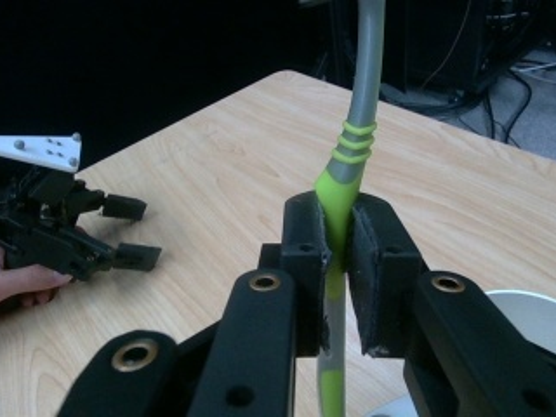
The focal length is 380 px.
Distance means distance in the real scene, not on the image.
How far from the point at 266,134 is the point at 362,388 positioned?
348 mm

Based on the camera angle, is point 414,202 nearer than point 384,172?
Yes

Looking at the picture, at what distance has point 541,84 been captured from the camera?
1.584 m

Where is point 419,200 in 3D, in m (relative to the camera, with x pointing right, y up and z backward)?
(0.138, 0.008, -0.362)

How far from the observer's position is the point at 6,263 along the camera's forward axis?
0.330 m

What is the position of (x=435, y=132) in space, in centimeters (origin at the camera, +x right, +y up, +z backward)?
(18.6, 9.0, -43.7)

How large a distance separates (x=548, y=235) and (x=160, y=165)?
434 millimetres

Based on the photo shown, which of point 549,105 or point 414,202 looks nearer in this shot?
point 414,202

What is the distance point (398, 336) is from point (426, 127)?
1.376ft

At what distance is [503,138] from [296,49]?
0.843 metres

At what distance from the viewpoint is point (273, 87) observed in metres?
0.613

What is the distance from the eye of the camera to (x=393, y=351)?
80 mm

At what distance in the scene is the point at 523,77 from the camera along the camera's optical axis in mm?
1652

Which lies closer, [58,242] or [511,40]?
[58,242]

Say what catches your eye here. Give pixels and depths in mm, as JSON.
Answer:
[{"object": "green-and-grey utensil handle", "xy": [351, 148], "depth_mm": 89}]

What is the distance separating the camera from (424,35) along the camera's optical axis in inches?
54.99

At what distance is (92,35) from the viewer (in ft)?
2.908

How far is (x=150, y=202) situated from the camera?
448 millimetres
